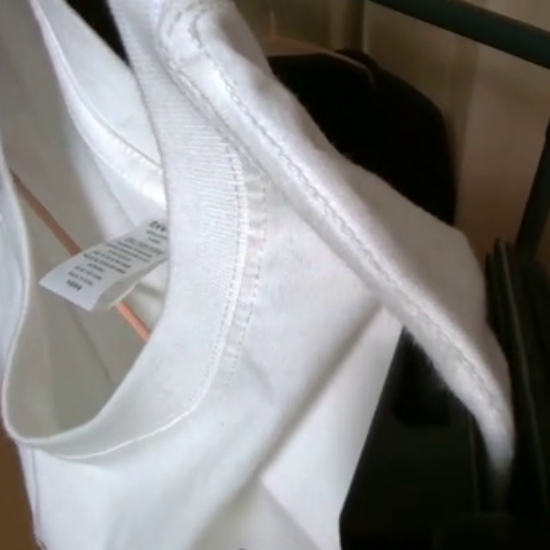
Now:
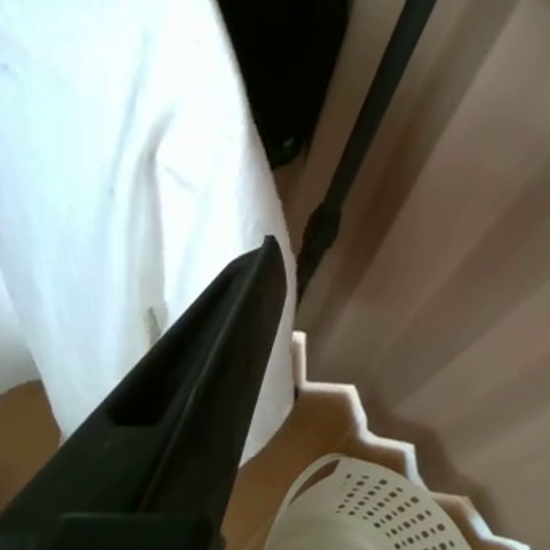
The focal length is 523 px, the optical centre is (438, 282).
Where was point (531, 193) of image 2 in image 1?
out of view
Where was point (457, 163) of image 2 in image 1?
out of view
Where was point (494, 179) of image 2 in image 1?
out of view
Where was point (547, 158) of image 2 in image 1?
out of view
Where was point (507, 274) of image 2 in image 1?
out of view
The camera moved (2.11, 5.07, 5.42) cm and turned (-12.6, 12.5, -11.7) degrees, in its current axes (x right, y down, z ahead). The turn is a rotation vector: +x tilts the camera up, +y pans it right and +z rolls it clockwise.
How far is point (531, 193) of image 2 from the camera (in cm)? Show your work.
Same point in image 1: out of view, so can't triangulate
Depth ≈ 67.8 cm
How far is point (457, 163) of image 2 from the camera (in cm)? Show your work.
Same point in image 1: out of view, so can't triangulate
Depth ≈ 72.2 cm
